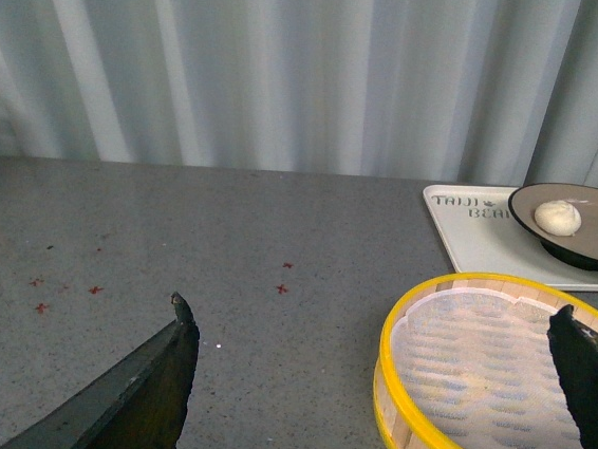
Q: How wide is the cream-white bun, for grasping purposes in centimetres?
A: 6.0
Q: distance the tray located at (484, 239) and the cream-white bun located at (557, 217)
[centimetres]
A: 10.0
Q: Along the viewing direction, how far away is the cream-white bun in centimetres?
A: 57.9
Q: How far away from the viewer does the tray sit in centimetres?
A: 60.5
